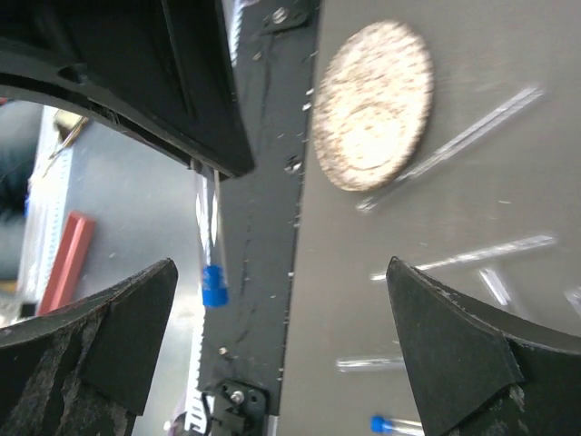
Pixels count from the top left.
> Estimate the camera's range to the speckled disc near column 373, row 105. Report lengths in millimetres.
It's about 353 millimeters away.
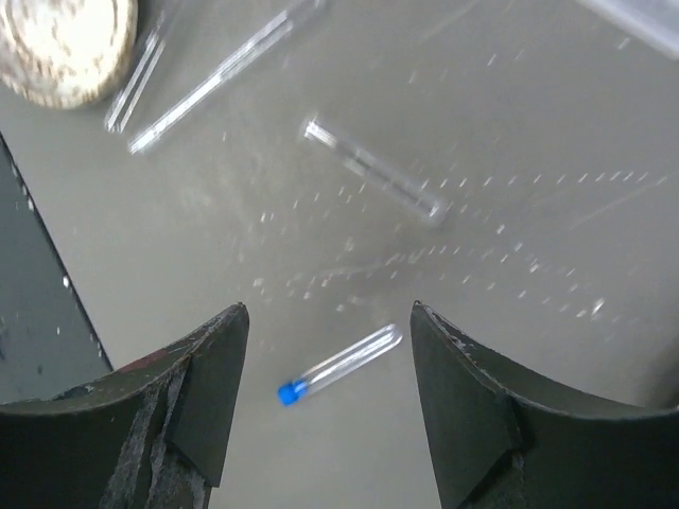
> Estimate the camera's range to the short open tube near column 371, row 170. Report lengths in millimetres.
It's about 256 millimeters away.
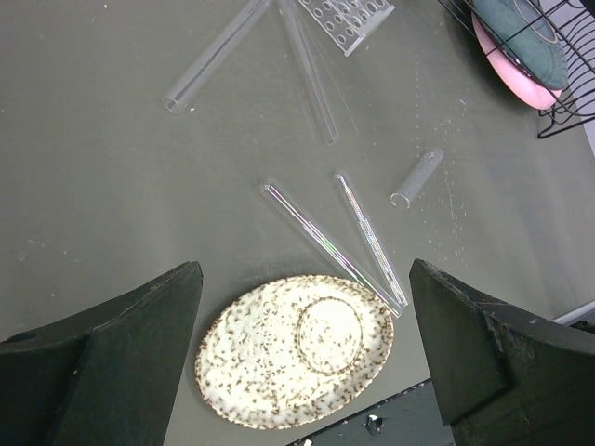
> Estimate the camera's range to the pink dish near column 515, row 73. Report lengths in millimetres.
It's about 492 millimeters away.
